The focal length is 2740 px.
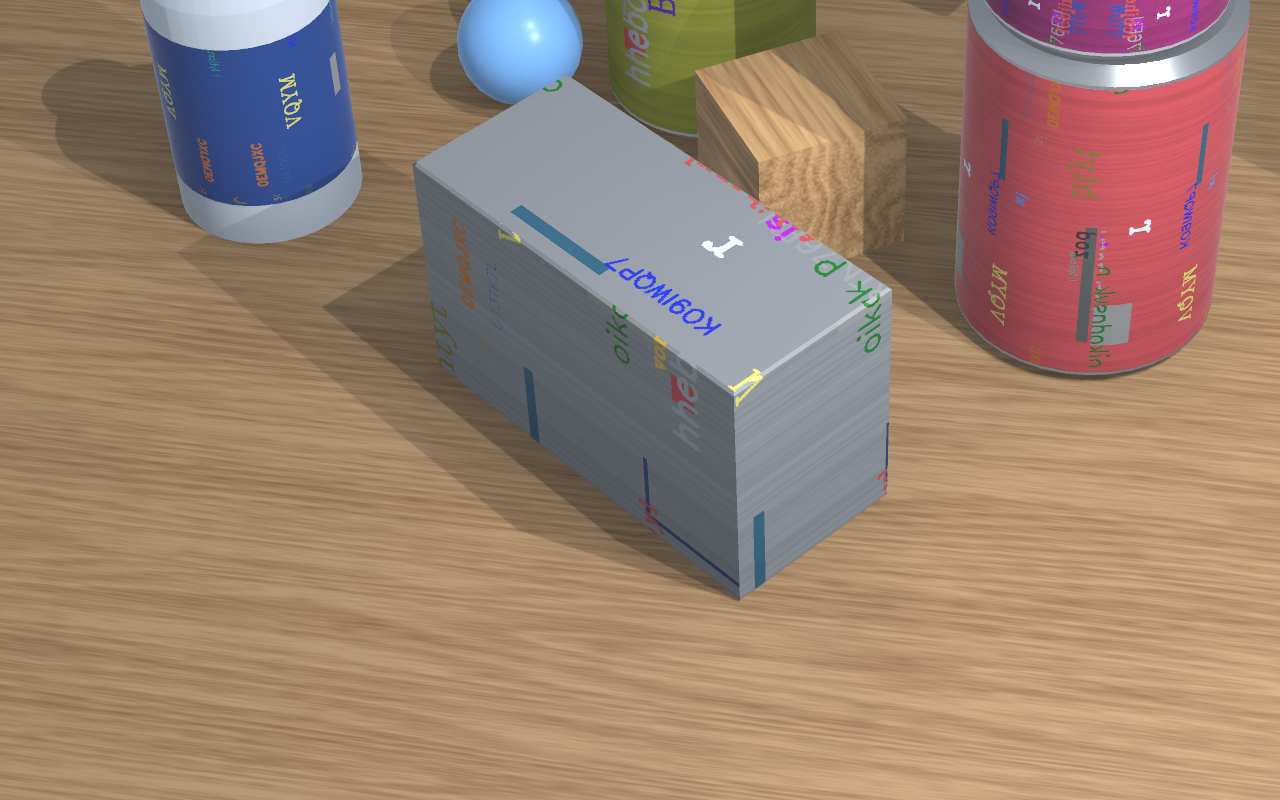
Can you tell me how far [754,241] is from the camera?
2.327ft

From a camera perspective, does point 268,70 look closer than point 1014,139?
No

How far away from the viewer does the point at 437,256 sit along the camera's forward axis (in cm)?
75.6

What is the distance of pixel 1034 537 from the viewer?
73.4cm

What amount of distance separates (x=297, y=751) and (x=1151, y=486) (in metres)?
0.241

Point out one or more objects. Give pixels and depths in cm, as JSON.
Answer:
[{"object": "ball", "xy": [518, 45], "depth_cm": 85.0}, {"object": "cube", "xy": [809, 140], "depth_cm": 78.5}]

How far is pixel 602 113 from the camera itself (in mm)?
750

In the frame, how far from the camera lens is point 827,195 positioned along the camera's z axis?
31.42 inches

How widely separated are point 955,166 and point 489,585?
0.217 meters

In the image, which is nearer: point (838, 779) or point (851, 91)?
point (838, 779)

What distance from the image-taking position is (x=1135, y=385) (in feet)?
2.540

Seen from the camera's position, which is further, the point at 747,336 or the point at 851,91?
the point at 851,91

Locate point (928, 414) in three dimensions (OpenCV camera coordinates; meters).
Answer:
(0.081, 0.004, 0.770)

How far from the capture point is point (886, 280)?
81.0cm

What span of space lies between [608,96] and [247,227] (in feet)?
0.418

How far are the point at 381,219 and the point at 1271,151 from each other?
0.275 m

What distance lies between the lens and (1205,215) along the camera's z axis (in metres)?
0.747

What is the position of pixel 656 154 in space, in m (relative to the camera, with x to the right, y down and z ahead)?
(0.004, -0.066, 0.737)
